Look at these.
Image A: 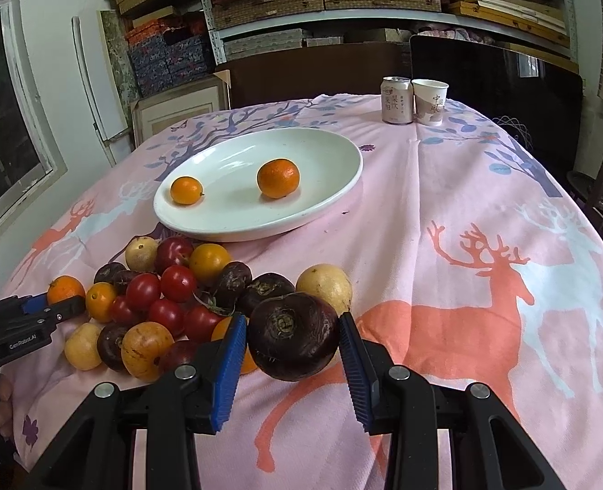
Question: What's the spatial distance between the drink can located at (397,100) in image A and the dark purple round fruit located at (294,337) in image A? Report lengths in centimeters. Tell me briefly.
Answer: Around 49.8 cm, point to point.

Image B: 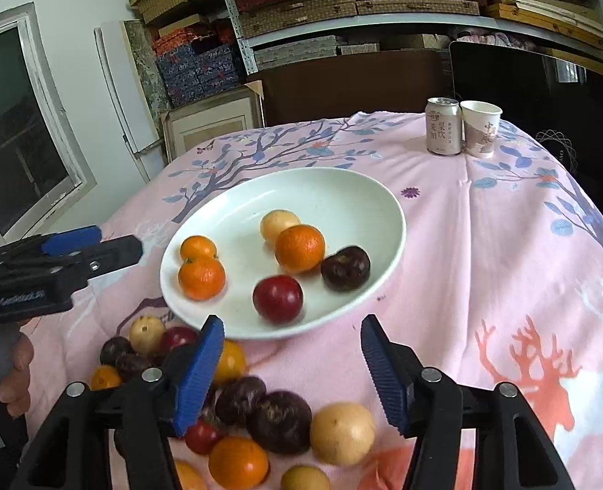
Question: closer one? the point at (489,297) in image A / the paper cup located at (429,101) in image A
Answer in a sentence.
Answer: The nearer one is the point at (489,297) in image A.

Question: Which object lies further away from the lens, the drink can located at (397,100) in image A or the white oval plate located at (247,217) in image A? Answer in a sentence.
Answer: The drink can is the more distant one.

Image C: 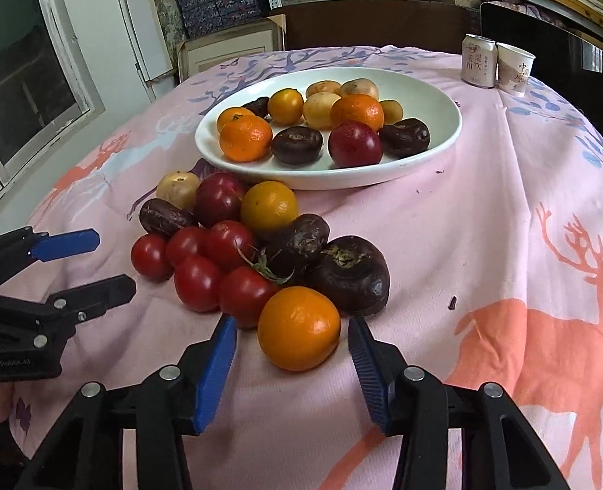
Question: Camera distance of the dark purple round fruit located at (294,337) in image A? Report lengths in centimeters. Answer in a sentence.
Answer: It's 11.0 cm away.

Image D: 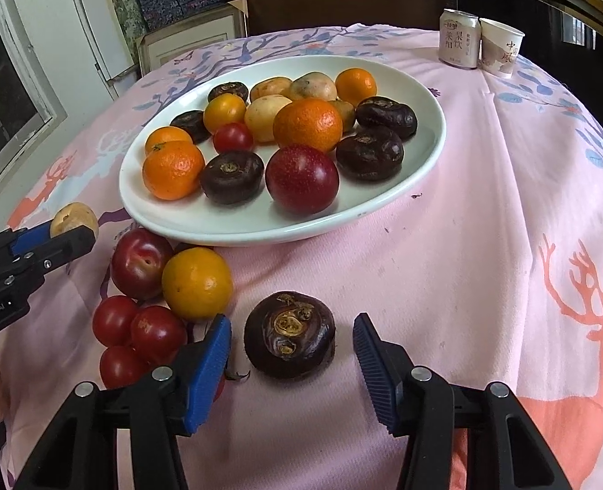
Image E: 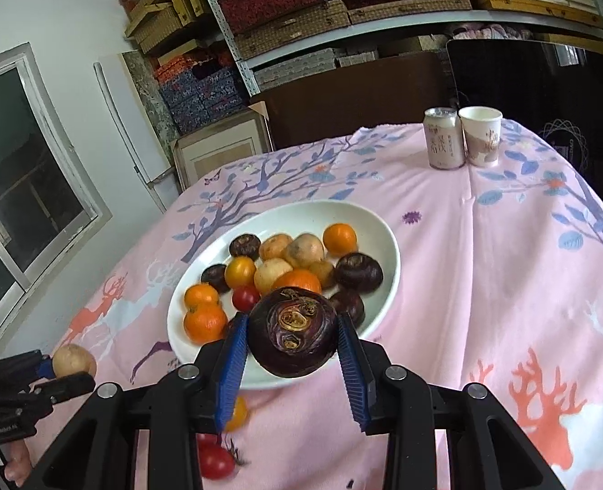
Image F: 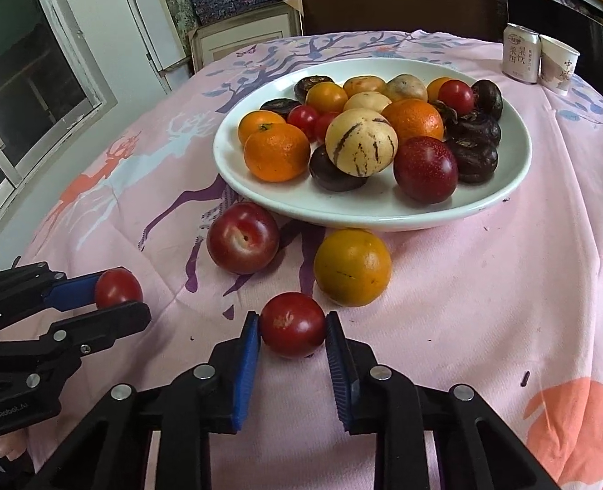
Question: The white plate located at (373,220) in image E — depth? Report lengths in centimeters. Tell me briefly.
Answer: Somewhere near 29.4 cm.

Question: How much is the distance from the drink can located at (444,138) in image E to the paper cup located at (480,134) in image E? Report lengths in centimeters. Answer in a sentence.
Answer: My estimate is 6.1 cm.

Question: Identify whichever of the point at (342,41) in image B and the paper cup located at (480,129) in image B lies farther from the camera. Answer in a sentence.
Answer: That's the point at (342,41) in image B.

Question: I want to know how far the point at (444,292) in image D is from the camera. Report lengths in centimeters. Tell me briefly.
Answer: Roughly 12.7 cm from the viewpoint.

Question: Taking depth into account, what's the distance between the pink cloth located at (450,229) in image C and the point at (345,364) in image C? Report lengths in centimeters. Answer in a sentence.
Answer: I get 11.1 cm.

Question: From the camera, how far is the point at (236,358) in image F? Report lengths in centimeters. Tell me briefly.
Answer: 8.7 cm from the camera.

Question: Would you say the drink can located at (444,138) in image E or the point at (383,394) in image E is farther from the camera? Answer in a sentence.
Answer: That would be the drink can located at (444,138) in image E.

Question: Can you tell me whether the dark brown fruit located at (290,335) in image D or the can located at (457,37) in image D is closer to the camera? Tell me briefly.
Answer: Looks like the dark brown fruit.

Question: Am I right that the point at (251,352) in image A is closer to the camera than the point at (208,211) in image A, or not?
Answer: yes

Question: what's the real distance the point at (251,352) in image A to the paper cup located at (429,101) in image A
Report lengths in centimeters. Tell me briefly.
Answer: Estimated: 51.6 cm.

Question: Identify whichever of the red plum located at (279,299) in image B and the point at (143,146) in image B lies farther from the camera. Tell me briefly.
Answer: The point at (143,146) in image B.

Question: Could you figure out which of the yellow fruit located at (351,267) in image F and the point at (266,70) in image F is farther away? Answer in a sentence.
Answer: I'd go with the point at (266,70) in image F.

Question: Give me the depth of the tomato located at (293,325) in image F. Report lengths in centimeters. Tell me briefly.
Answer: 10.9 cm from the camera.

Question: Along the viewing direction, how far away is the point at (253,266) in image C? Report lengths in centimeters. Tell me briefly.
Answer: About 13.9 cm.

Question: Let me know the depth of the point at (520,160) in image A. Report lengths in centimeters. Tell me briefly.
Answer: Depth: 31.4 cm.

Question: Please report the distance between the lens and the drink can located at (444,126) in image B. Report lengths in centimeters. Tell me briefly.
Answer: Maybe 37.6 cm.

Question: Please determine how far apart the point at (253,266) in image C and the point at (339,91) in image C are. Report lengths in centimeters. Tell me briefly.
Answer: Best guess: 21.9 cm.

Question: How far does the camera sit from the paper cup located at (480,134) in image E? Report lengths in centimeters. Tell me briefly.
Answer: 32.9 cm, roughly.

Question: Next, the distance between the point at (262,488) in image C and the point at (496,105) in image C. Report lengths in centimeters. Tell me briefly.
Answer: About 46.5 cm apart.

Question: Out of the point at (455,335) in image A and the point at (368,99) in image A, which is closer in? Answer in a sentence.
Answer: The point at (455,335) in image A is nearer the lens.

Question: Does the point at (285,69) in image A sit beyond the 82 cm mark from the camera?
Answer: yes

